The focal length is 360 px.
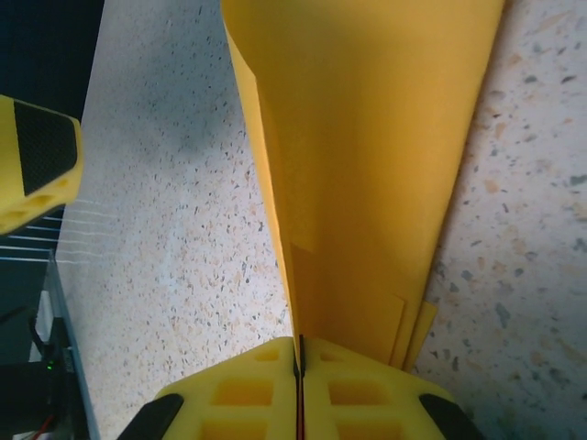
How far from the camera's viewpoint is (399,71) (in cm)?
8.5

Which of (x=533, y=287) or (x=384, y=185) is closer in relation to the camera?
(x=533, y=287)

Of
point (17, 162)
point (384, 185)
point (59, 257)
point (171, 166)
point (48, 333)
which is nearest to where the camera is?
point (384, 185)

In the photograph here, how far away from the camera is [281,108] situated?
104 millimetres

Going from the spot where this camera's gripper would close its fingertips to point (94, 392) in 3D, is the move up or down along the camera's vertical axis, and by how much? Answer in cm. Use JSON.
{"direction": "down", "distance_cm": 10.2}

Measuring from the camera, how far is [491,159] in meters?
0.074

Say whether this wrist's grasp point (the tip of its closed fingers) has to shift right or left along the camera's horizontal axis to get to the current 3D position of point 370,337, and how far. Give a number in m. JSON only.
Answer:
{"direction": "right", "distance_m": 0.017}

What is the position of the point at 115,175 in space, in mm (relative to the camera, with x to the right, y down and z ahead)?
(-163, -44, 325)

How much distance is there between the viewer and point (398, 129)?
8.4 cm

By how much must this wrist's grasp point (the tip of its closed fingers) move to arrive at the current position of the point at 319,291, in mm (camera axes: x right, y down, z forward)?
(5, -16, 5)

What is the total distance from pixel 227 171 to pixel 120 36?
33.2 centimetres

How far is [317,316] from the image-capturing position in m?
0.098

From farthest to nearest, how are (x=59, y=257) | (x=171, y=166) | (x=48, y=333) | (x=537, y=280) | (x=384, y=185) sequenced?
(x=59, y=257) → (x=48, y=333) → (x=171, y=166) → (x=384, y=185) → (x=537, y=280)

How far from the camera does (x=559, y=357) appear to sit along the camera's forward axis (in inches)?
2.42

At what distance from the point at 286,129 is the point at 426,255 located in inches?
2.06

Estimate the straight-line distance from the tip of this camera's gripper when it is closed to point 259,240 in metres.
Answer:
0.053

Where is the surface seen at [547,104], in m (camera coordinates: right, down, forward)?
(0.048, -0.023, 0.068)

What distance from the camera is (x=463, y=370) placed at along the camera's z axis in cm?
7.3

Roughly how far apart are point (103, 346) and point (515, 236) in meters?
0.304

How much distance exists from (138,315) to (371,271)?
0.618 ft

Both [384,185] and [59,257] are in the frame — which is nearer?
[384,185]

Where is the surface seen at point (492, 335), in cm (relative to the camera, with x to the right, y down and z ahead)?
(3.9, 2.2, 7.0)

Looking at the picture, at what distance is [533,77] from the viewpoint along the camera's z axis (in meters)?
0.070

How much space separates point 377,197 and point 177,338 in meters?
0.137

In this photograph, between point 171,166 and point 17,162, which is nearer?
point 17,162

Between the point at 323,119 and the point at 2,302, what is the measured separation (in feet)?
2.282

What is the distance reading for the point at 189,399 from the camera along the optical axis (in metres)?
0.061
